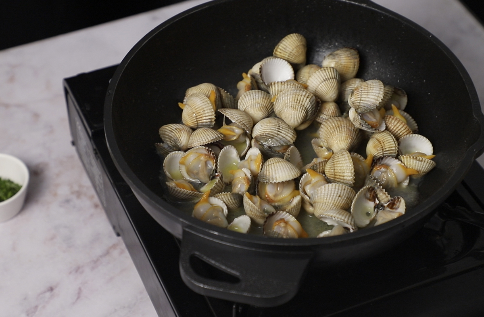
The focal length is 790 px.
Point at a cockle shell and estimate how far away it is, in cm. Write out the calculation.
Position in the image: (332, 197)
Opposite edges: (310, 201), (355, 193)
Size in the image = √((355 − 310)² + (201 − 193)²) = 46 px
Real size ≈ 3.4 cm
Depth = focal length × real size ÷ size in the image = 790 × 3.4 ÷ 46 = 58.4 cm
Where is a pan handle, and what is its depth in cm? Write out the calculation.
Position in the image: (240, 271)
Opposite edges: (180, 260), (300, 281)
Size in the image = √((300 − 180)² + (281 − 260)²) = 122 px
Real size ≈ 7.7 cm
Depth = focal length × real size ÷ size in the image = 790 × 7.7 ÷ 122 = 49.9 cm
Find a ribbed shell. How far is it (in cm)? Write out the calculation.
Position in the image: (295, 106)
Opposite edges: (274, 108), (315, 103)
Size in the image = √((315 − 274)² + (108 − 103)²) = 41 px
Real size ≈ 3.4 cm
Depth = focal length × real size ÷ size in the image = 790 × 3.4 ÷ 41 = 65.5 cm
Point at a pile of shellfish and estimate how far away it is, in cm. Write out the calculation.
Position in the image: (295, 148)
Opposite edges: (161, 155), (428, 140)
Size in the image = √((428 − 161)² + (155 − 140)²) = 267 px
Real size ≈ 21.2 cm
Depth = focal length × real size ÷ size in the image = 790 × 21.2 ÷ 267 = 62.7 cm
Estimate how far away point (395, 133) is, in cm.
63.7
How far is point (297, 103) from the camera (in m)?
0.637
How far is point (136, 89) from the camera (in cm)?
63.1
